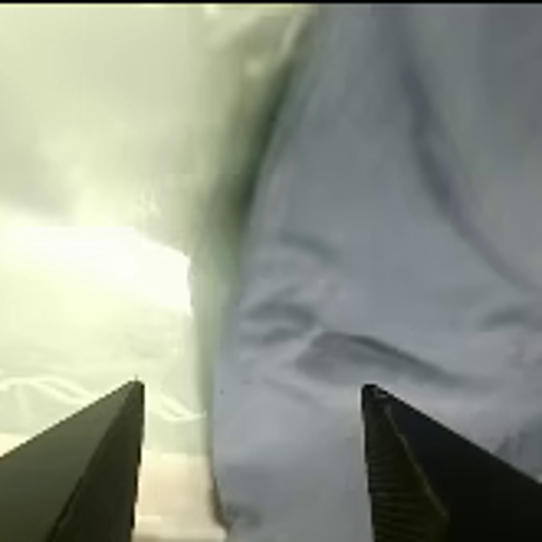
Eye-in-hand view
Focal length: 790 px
**As seen in the photo, which lies farther from the camera: the spot at column 271, row 448 or the spot at column 293, row 254?**
spot at column 271, row 448

**What's the camera's distance to the spot at column 139, row 100, in centimetres?**
16.3

**ok so the spot at column 290, row 93 and the spot at column 425, row 149, which one is further away from the camera in this shot**
spot at column 425, row 149

